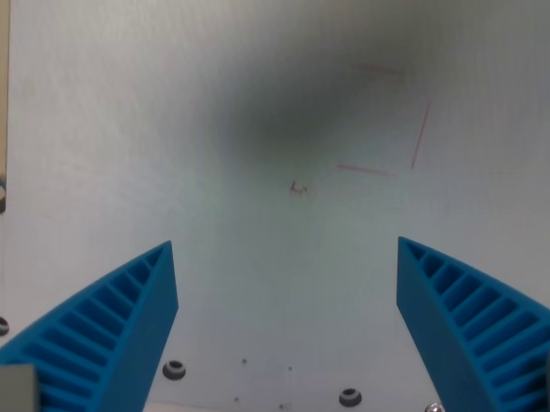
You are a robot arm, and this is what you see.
Tell me the distance from the viewpoint to point <384, 215>. Use a full sentence. From the viewpoint of this photo, point <384, 215> is 38.7 centimeters away.
Compared with point <205, 35>, is point <431, 385> closer to the camera? True or false? false
how far is it point <384, 215> to point <375, 363>
Use a full sentence. The distance separating point <384, 215> and point <375, 363> is roughly 11.9 centimeters.
Point <431, 385> to point <345, 211>, how far? Use a full sentence. The actual distance between point <431, 385> and point <345, 211> is close to 15.7 centimeters.
i need the depth for point <345, 211>
Use a full sentence. The range from the camera to point <345, 211> is 38.7 centimeters.
What's the distance to point <163, 142> from the camera position? Use a full sentence. Relative to the camera, point <163, 142> sits at a depth of 37.2 centimeters.
distance from point <205, 35> to point <189, 318>? Use a full sentence. In the real scene, point <205, 35> and point <189, 318> are separated by 20.0 centimeters, point to point.
